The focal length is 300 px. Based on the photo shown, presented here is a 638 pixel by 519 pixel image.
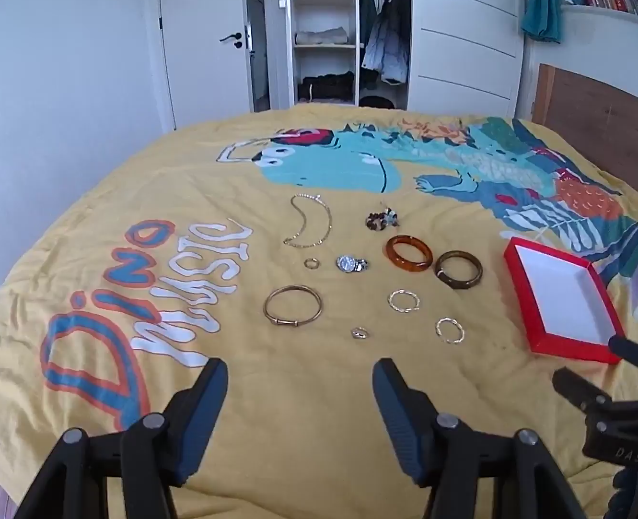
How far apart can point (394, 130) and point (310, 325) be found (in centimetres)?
86.2

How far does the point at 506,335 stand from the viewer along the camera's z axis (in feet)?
1.021

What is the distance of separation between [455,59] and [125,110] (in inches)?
83.85

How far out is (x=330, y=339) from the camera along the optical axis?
310 millimetres

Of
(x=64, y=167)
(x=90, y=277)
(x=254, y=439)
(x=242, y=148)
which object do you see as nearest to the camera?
(x=254, y=439)

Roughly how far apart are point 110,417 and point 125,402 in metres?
0.025

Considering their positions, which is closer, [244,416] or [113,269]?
[244,416]

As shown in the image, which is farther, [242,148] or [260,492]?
[242,148]

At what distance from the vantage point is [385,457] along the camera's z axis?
20.5cm

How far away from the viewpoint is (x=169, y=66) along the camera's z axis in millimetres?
1726

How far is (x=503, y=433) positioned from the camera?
215 mm

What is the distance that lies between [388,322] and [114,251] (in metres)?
0.458

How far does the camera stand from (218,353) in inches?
11.19

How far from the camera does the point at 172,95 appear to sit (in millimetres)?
1893

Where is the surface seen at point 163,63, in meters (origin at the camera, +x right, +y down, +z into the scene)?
(-1.179, -1.595, 1.709)

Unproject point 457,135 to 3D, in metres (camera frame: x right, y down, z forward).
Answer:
(0.529, -0.478, 0.965)

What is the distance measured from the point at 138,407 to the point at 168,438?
23.2 cm

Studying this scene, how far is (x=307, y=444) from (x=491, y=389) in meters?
0.203

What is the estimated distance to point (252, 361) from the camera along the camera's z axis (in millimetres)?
281

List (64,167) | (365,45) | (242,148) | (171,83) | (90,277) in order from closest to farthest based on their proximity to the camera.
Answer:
(90,277)
(242,148)
(64,167)
(365,45)
(171,83)

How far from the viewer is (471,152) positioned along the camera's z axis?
829 mm

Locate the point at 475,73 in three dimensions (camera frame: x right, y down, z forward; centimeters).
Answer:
(92.6, -110.6, 129.1)

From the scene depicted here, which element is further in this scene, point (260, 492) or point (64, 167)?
point (64, 167)
